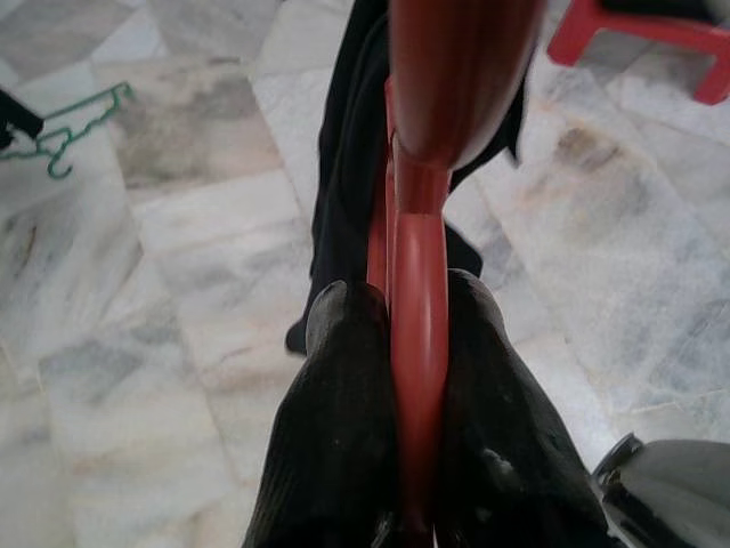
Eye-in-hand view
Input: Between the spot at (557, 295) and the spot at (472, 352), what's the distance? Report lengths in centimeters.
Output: 79.6 cm
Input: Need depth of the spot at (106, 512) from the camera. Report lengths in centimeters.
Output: 71.6 cm
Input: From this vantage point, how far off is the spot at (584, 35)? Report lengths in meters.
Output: 0.884 m
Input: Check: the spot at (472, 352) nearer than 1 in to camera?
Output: no
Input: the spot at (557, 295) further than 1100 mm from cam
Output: no
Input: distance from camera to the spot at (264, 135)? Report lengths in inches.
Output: 35.2 in
